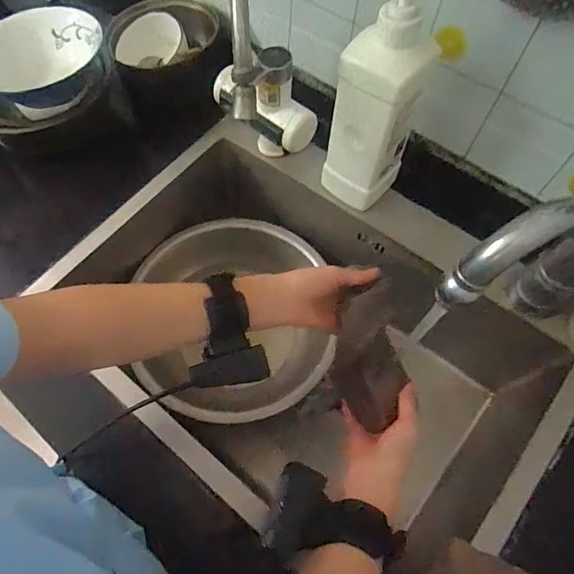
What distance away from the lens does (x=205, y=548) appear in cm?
43.8

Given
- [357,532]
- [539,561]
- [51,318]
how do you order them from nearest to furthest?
[51,318], [357,532], [539,561]

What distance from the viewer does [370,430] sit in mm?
446

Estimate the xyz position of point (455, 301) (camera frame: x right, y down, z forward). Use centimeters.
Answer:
(12.0, 1.1, 34.3)

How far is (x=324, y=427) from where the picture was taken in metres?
0.63

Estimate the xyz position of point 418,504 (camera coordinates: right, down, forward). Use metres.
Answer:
(0.181, 0.304, 0.653)

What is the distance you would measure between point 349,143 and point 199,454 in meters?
0.40

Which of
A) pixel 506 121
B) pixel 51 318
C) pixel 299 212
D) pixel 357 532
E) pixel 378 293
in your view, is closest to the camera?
pixel 51 318

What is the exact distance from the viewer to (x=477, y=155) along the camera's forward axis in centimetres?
59.8

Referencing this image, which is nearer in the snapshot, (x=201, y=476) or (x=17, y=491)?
(x=17, y=491)

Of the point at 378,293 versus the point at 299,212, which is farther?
the point at 299,212

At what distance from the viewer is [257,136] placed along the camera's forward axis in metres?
0.67

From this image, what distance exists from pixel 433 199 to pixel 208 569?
52.0cm

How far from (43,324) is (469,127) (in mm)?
539

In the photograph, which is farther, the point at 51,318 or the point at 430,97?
the point at 430,97

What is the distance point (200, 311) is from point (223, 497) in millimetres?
221

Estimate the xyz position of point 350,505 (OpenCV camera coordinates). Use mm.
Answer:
(49, 172, 364)

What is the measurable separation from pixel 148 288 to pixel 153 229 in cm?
37.4

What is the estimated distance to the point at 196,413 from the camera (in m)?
0.60

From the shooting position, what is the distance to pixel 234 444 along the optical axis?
638 millimetres

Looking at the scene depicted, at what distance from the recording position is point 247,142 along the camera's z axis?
2.206 ft

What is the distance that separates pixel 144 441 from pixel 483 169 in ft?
1.72

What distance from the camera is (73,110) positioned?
0.64 m
